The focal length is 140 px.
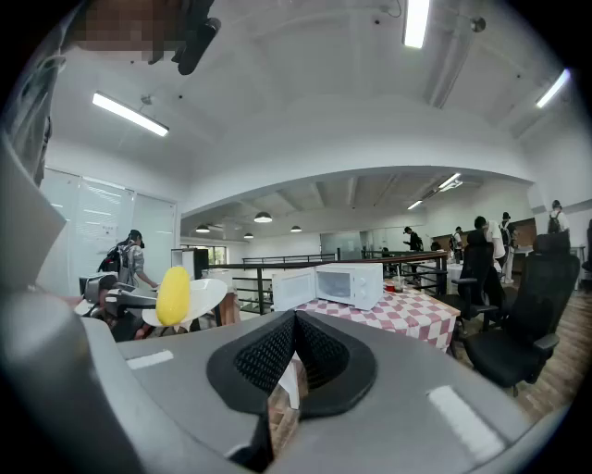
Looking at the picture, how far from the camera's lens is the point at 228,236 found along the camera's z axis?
571.5cm

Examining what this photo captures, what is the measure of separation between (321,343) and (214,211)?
5773mm

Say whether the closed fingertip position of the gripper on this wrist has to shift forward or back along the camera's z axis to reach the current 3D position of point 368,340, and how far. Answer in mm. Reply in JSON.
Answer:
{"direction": "back", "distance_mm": 45}

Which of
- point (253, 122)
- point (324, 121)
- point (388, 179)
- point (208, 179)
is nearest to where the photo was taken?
point (324, 121)

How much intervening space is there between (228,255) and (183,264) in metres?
5.048

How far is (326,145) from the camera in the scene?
177.2cm

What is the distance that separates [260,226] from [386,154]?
566.7cm

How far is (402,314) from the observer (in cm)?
58.9

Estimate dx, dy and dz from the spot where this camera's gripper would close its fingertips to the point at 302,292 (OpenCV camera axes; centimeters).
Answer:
(5.0, 32.2, 83.9)

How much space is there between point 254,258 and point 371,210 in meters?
5.754

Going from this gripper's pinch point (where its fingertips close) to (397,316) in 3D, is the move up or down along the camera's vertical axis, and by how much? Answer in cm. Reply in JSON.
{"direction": "down", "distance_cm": 35.3}

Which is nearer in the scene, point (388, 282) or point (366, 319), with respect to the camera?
point (366, 319)

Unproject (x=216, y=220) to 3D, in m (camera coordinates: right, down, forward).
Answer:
(-3.318, -0.747, 5.328)

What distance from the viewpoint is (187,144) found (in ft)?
6.964

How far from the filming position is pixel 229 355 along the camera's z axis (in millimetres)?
50

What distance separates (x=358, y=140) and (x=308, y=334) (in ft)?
7.576

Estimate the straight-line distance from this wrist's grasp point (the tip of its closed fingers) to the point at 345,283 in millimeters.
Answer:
879

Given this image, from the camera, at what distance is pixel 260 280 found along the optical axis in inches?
76.93

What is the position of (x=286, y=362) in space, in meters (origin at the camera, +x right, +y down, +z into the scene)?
(-0.008, 0.092, 0.084)

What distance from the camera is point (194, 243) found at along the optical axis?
16.654ft

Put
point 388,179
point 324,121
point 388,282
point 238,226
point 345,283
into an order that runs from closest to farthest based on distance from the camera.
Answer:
point 345,283 < point 388,282 < point 324,121 < point 388,179 < point 238,226

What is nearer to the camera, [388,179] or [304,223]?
[388,179]

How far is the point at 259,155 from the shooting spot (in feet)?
6.801

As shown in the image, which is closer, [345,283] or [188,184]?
[345,283]

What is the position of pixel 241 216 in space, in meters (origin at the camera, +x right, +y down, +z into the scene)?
(-2.309, -0.951, 5.618)

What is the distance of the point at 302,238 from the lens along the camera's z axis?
6.280 m

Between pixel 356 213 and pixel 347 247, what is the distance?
1582 millimetres
